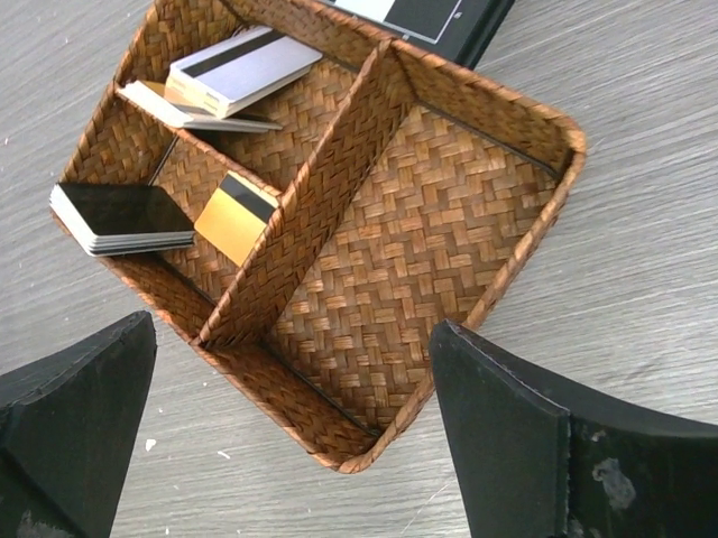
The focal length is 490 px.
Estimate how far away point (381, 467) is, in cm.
29.6
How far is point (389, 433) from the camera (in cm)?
21.8
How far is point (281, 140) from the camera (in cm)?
33.9
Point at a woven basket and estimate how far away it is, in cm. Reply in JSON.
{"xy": [419, 165], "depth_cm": 30.1}
